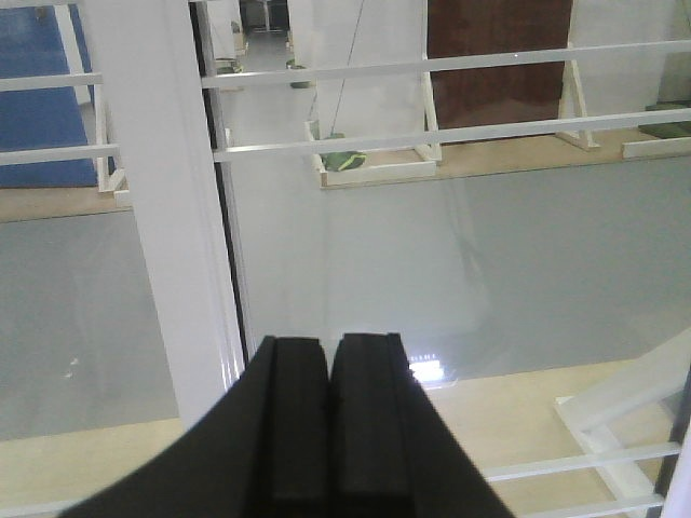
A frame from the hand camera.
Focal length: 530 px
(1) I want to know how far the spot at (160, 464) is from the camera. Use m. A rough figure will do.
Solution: In this image, the depth of the spot at (160, 464) is roughly 0.10 m.
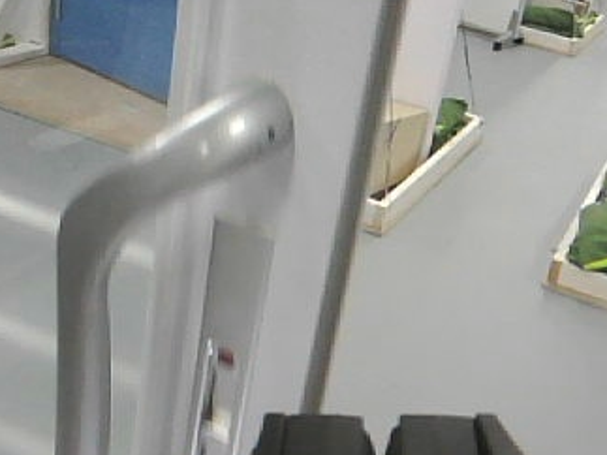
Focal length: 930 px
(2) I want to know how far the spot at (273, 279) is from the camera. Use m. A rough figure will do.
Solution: In this image, the depth of the spot at (273, 279) is roughly 0.40 m.
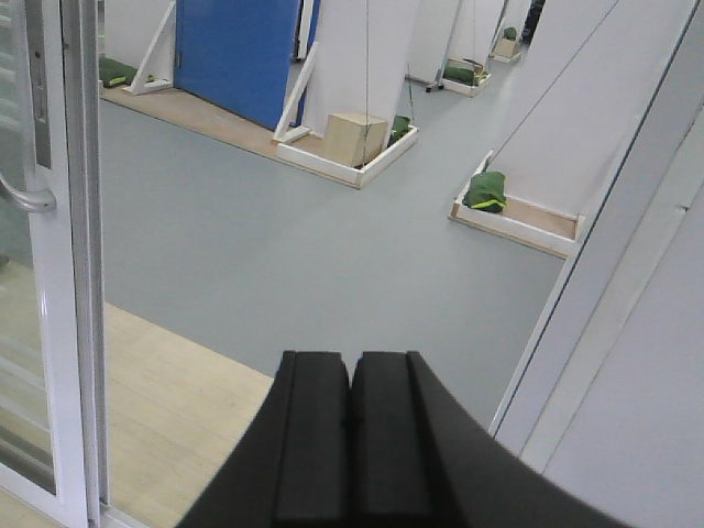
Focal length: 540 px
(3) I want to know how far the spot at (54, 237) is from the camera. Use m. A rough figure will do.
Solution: In this image, the depth of the spot at (54, 237) is roughly 0.77 m.
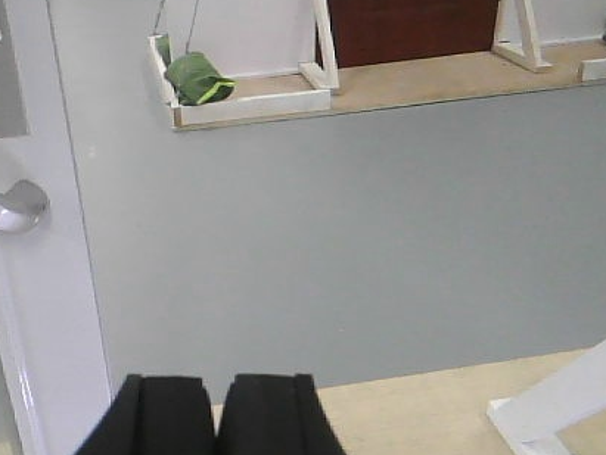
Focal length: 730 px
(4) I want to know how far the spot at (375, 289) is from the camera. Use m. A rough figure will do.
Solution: In this image, the depth of the spot at (375, 289) is roughly 1.77 m.
